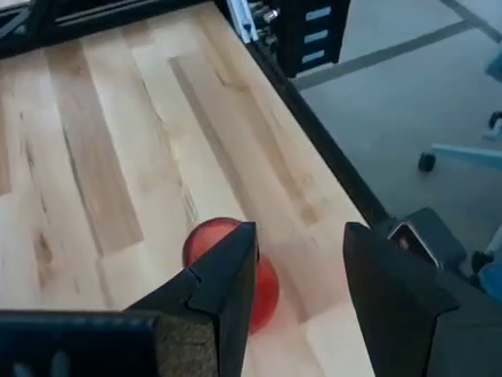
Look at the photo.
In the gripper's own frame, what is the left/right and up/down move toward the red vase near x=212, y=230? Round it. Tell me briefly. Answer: It's 0.05m to the left and 0.05m down.
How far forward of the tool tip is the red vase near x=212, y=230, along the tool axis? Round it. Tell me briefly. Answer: Still 0.10m.
